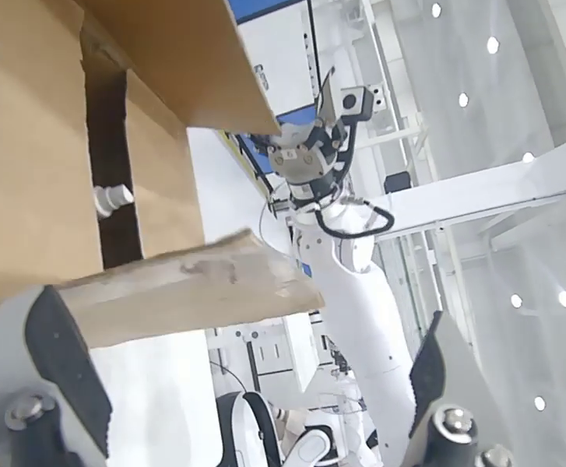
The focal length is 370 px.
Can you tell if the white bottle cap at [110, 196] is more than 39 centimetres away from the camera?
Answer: Nope.
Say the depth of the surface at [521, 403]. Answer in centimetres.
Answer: 567.0 centimetres.
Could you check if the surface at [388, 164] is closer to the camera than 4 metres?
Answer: Nope.
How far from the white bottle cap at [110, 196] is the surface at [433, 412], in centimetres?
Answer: 29.5 centimetres.
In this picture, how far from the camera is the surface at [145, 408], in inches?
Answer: 19.1 inches.
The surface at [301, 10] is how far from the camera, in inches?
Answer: 127.3 inches.
